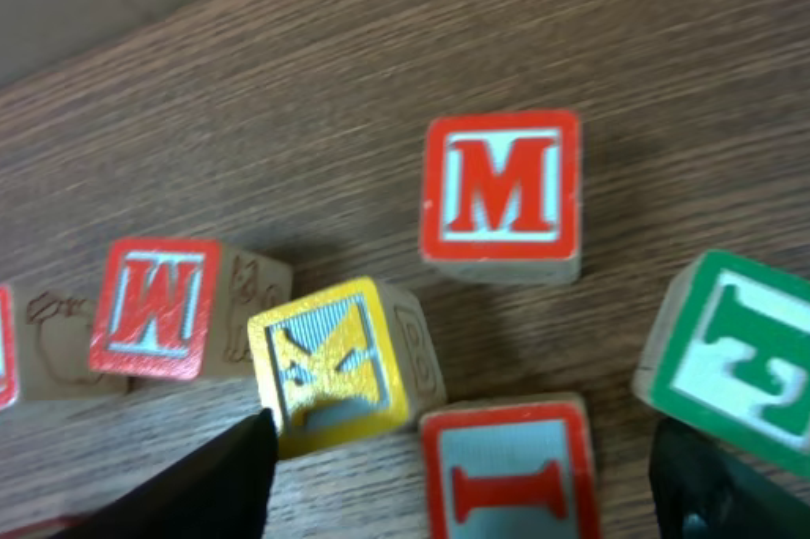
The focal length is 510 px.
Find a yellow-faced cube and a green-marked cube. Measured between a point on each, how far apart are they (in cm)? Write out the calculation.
Yellow-faced cube: pixel (347, 371), depth ≈ 10.1 cm
Green-marked cube: pixel (763, 344), depth ≈ 8.6 cm
Difference in the image plane ≈ 7.4 cm
Depth difference = 10.1 − 8.6 = 1.5 cm
Distance = √(difference in the image plane² + depth difference²) = √(7.4² + 1.5²) = 7.6 cm
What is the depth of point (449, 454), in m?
0.09
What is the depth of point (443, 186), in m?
0.10
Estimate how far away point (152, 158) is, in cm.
16.2
